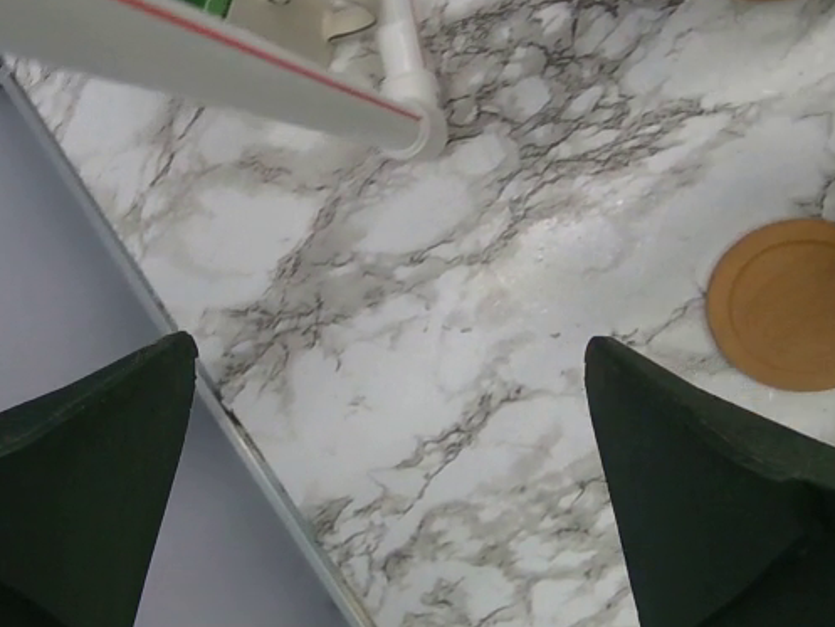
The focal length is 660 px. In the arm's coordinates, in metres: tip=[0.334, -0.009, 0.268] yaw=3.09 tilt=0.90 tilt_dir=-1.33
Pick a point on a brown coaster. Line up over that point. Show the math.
Brown coaster: pixel (807, 303)
Where the gripper would land: (556, 289)
Offset right in the image ≈ 0.129 m
Offset up in the image ≈ -0.005 m
Image right, in the arm's axes = (cos(yaw), sin(yaw)) = (cos(3.09), sin(3.09)) = (-0.999, 0.052)
Image up, in the arm's axes = (-sin(yaw), cos(yaw)) = (-0.052, -0.999)
Move = offset right × image right + offset up × image up = 0.129 × (-0.999, 0.052) + (-0.005) × (-0.052, -0.999) = (-0.129, 0.012) m
Goal = tip + move = (0.334, -0.009) + (-0.129, 0.012) = (0.205, 0.003) m
Length of the move = √((-0.129)² + 0.012²) = 0.130 m
Lined up already (within 0.02 m)? 0.130 ≥ 0.02, so no
